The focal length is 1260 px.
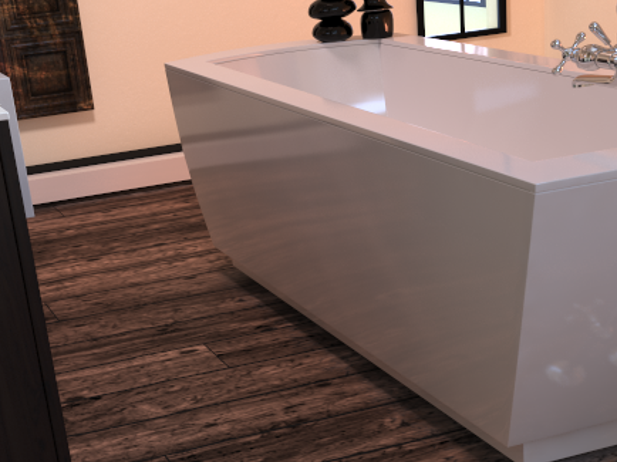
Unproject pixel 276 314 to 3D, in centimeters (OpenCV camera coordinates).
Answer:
(-9, 24, 357)

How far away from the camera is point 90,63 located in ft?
17.2

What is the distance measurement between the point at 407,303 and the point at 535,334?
46cm

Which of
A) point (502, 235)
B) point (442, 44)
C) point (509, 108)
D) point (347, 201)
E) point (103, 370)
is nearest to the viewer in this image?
point (502, 235)

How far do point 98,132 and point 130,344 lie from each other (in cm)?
207

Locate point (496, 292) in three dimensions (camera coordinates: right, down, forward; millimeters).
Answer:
(337, 111, 2271)

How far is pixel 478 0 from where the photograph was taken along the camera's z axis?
5.86 meters

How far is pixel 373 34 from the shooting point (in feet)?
13.4

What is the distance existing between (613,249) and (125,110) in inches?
135

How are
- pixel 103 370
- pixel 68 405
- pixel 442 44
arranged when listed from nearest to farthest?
pixel 68 405
pixel 103 370
pixel 442 44

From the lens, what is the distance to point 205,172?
3801mm

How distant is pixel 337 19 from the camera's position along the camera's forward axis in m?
4.11

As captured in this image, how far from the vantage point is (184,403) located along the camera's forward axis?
2.99 metres

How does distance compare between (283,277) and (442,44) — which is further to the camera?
(442,44)

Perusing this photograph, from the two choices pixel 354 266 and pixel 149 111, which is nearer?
pixel 354 266

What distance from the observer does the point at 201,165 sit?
3.82 metres

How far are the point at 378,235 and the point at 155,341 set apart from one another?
960 mm

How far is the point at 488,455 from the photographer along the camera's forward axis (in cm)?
260

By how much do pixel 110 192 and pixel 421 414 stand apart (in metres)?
2.71

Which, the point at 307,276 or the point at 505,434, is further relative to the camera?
the point at 307,276

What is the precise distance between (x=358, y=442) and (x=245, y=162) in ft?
3.29

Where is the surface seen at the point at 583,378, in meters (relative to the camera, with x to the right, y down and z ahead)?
(0.52, 0.28, 2.38)

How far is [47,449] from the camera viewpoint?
6.96 ft
